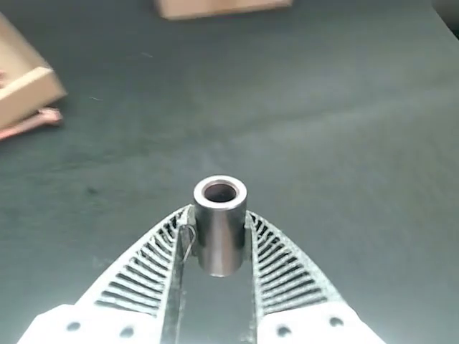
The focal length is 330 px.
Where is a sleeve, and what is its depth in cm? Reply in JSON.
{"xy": [220, 237], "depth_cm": 11.8}
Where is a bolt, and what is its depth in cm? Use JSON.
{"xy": [29, 122], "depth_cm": 35.6}
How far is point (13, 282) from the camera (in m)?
0.290
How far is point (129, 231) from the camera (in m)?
0.321
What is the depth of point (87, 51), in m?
0.410
